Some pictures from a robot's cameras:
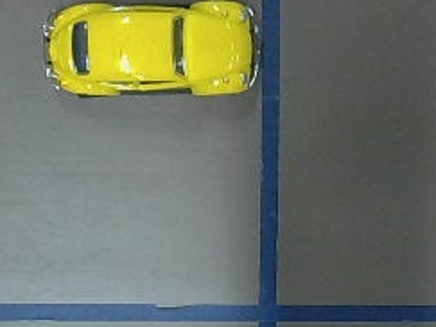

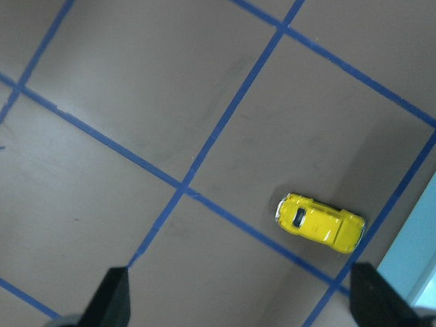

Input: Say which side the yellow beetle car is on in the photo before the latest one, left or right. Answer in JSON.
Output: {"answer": "left"}
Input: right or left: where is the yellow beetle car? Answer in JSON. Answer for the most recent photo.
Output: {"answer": "right"}
